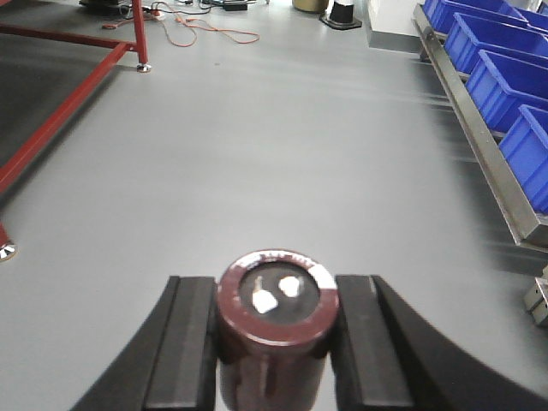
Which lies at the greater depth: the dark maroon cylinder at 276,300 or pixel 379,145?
Pixel 379,145.
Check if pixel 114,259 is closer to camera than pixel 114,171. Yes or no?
Yes.
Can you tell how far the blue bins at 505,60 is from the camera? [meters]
~1.79 meters.
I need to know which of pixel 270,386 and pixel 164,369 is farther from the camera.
Pixel 270,386.
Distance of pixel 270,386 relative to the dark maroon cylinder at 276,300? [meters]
~0.02 meters.
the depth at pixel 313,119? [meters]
~2.15 meters.
